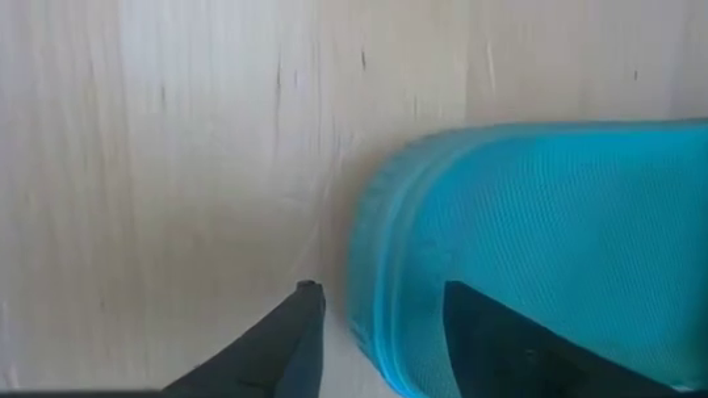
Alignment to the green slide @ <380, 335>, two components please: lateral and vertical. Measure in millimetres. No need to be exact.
left 2mm, down 8mm
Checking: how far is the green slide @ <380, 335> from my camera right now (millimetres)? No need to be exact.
about 111mm
